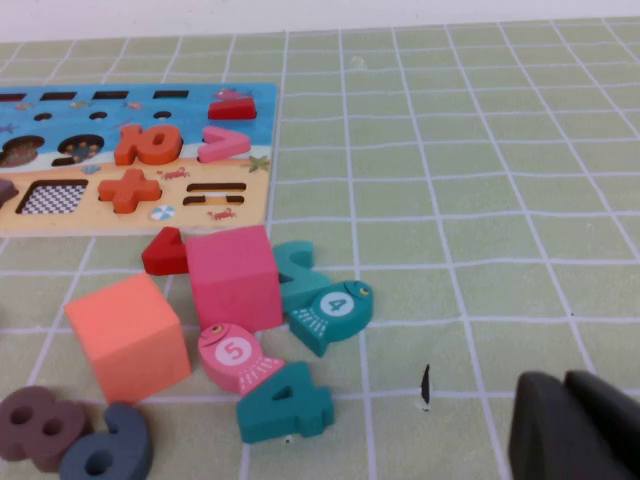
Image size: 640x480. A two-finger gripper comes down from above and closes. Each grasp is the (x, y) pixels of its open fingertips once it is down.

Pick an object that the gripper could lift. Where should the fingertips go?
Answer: [[69, 168], [206, 159]]

